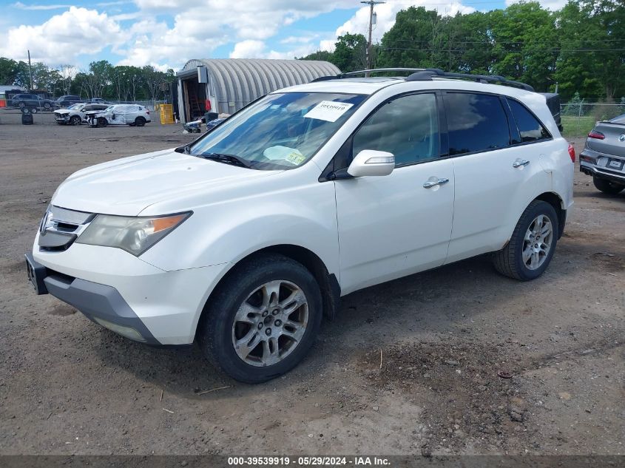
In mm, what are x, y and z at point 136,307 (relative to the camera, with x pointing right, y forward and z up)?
(-954, 2971, -397)

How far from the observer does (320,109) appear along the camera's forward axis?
4066 millimetres

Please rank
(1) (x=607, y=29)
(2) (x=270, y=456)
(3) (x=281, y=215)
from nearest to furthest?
(2) (x=270, y=456) < (3) (x=281, y=215) < (1) (x=607, y=29)

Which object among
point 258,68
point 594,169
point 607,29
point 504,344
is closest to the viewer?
point 504,344

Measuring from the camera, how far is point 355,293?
494 centimetres

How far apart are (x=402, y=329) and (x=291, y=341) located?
3.56 feet

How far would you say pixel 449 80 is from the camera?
15.0 ft

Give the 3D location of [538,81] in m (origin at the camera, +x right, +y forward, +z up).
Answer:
(28.57, 69.44, 19.30)

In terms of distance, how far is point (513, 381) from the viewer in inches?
137

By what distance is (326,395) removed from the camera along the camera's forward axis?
3.32 metres

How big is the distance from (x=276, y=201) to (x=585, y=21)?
66.9m

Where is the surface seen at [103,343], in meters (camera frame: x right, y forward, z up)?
(-1.52, 3.98, -0.80)

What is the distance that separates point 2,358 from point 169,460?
174 centimetres

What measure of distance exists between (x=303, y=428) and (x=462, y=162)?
8.04 ft

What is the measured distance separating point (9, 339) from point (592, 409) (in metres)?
3.94

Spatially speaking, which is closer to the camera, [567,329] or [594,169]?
[567,329]

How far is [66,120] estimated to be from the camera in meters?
38.7

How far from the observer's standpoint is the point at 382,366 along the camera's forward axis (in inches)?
144

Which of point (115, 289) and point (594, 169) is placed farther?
point (594, 169)

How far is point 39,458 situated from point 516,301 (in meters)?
3.80

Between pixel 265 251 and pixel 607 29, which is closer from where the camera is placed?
pixel 265 251

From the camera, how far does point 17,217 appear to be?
309 inches

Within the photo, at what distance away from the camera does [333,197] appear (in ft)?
11.7
